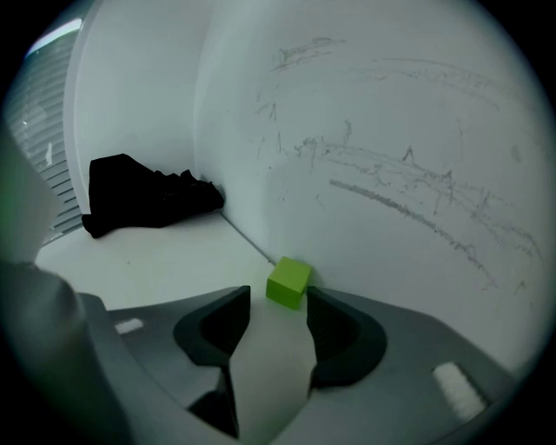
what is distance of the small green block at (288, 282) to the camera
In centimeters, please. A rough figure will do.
roughly 9 cm
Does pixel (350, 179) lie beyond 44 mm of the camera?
yes
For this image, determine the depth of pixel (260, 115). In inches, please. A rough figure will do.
roughly 4 in
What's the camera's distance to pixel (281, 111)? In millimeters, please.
roughly 83 mm
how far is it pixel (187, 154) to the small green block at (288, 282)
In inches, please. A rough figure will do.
roughly 13 in
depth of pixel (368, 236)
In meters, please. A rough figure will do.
roughly 0.07 m
